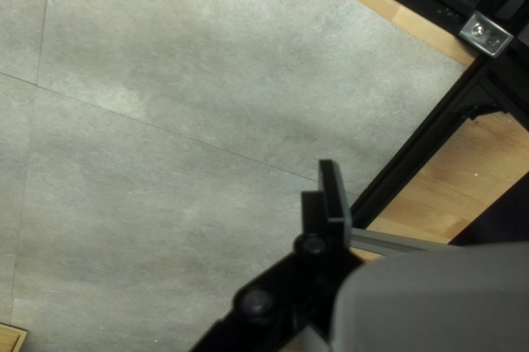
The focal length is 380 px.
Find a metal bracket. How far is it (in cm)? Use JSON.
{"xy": [482, 32], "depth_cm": 29.2}
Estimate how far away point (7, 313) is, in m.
0.48
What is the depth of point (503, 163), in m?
0.40
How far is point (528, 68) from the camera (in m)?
0.27
